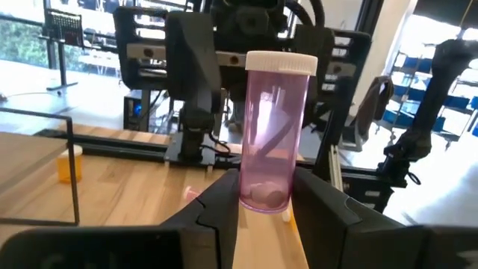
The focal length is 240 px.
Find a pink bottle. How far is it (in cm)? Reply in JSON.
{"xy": [281, 70], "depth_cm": 8.5}
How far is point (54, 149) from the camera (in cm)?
30.0
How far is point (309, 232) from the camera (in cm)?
8.1
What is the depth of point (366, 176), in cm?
70.0
